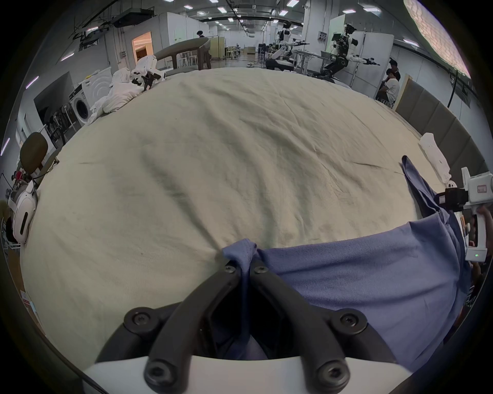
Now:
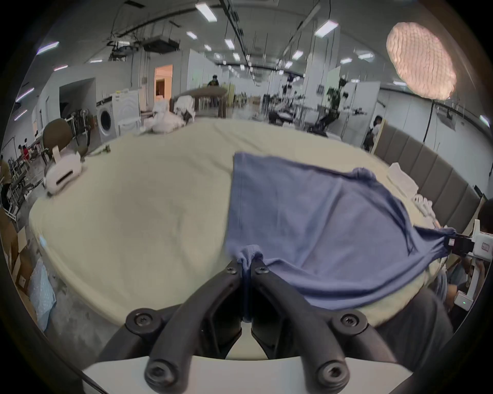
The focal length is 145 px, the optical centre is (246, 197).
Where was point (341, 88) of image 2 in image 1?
[348, 35]
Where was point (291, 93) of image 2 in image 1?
[289, 40]
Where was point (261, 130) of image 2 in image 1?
[251, 76]
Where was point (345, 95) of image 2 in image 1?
[354, 42]
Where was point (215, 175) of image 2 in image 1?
[132, 195]
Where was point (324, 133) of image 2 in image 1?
[332, 80]
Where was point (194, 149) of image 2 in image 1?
[130, 130]
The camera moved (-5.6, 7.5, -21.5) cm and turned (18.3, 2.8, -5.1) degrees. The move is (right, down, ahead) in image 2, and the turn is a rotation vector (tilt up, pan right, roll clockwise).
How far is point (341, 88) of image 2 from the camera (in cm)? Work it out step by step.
Same point in image 1: (348, 35)
Lens distortion: too large to triangulate
Depth ~ 185.0 cm
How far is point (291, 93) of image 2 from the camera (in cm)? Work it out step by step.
Same point in image 1: (289, 40)
Lens distortion: too large to triangulate
Depth ~ 321.0 cm
